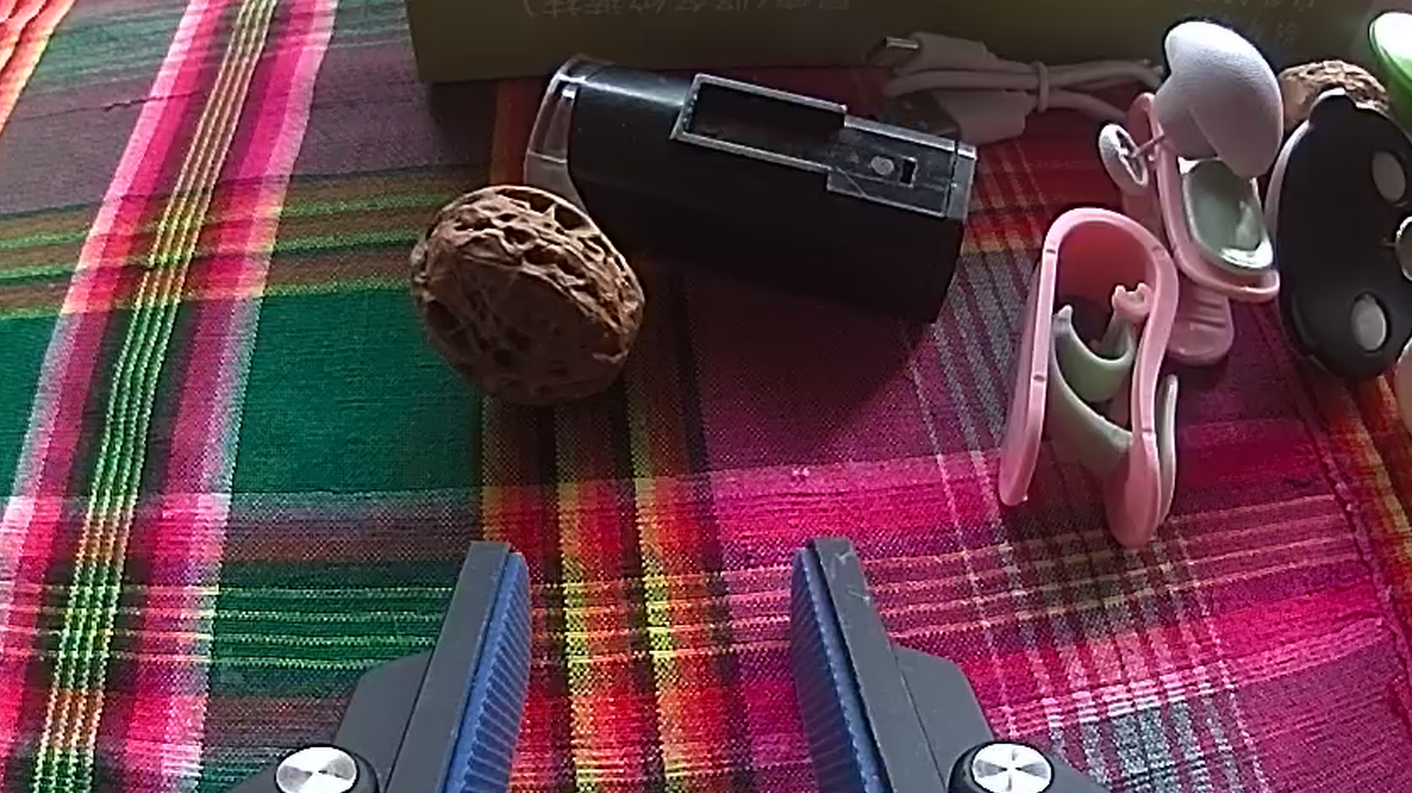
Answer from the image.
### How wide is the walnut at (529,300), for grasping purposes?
1.2 inches

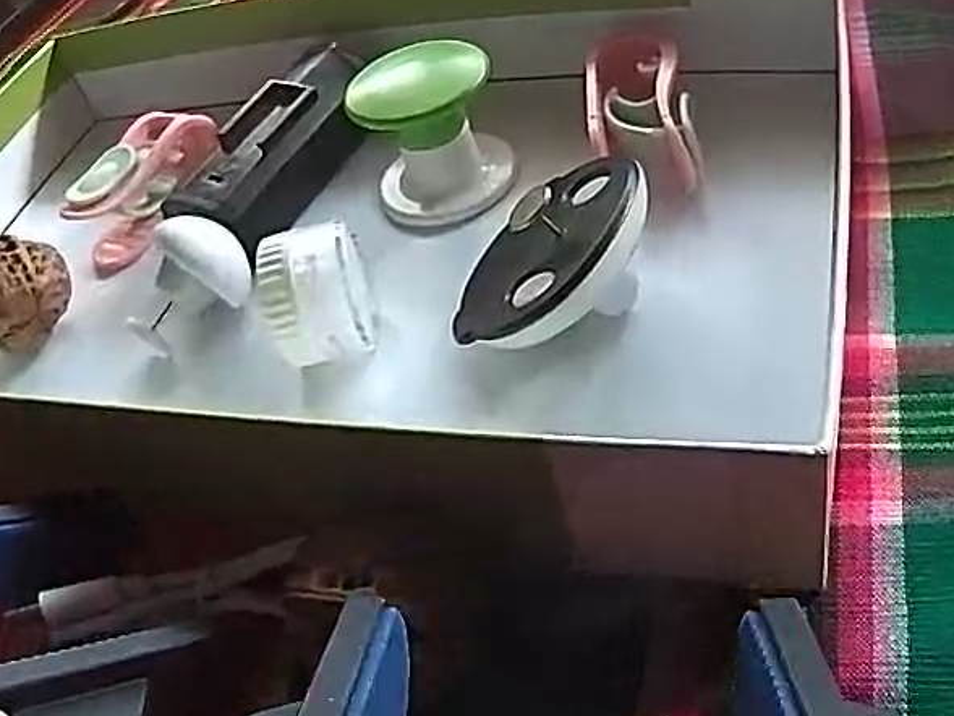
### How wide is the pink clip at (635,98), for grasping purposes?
0.9 inches

